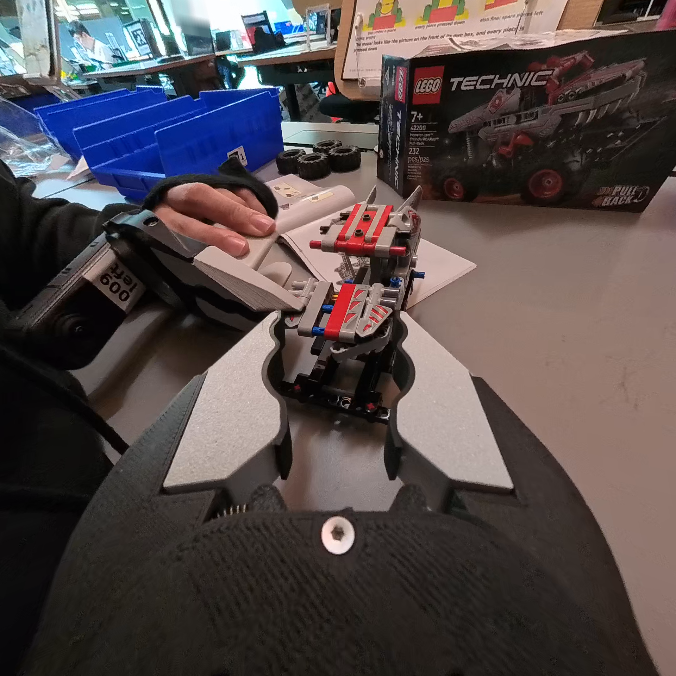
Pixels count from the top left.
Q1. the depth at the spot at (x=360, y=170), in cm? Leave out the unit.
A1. 48.2

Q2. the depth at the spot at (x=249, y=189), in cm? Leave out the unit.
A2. 21.5

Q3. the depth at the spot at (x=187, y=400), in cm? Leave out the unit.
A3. 8.1

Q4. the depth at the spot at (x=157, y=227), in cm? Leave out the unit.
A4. 15.7

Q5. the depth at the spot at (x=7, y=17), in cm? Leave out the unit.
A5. 323.7

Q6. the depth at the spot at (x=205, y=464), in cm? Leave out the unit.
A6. 6.5

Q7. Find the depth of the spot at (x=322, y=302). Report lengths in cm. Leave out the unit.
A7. 15.4

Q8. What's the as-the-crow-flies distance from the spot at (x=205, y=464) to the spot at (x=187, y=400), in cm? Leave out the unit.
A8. 2.3

